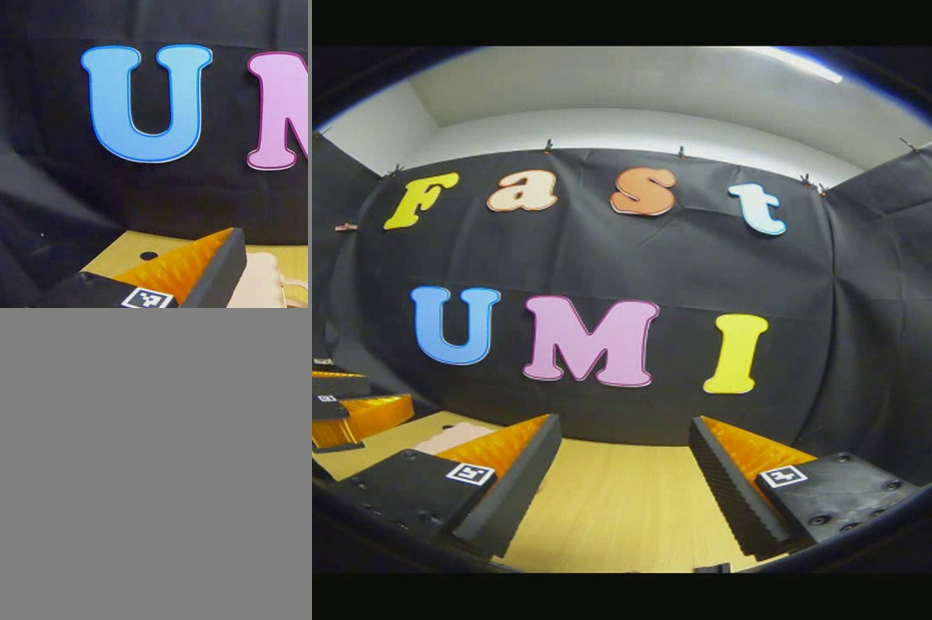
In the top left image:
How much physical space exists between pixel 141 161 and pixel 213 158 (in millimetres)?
170

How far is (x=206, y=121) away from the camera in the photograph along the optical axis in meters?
0.634

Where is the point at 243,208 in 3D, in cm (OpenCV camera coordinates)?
(19.9, 14.6, 67.1)

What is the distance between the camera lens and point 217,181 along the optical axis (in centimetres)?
67.2

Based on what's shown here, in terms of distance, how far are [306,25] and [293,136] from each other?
0.274 m

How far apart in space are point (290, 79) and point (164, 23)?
1.023ft

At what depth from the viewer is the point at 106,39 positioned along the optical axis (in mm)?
658

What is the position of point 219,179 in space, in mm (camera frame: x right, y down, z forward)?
(145, 63, 669)

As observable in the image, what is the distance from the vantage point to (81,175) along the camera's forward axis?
80.5 cm

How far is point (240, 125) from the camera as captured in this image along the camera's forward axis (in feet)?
2.008

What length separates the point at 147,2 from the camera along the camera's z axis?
60.2 cm

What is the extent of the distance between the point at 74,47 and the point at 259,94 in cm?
47.8

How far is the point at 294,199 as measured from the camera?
62.7 cm

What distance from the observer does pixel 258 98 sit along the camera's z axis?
1.908 ft

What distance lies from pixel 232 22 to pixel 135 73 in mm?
249

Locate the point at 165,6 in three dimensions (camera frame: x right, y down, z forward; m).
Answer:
(-0.004, -0.353, 0.592)

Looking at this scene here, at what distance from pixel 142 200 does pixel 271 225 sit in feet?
1.057

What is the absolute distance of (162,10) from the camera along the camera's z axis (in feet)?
1.955
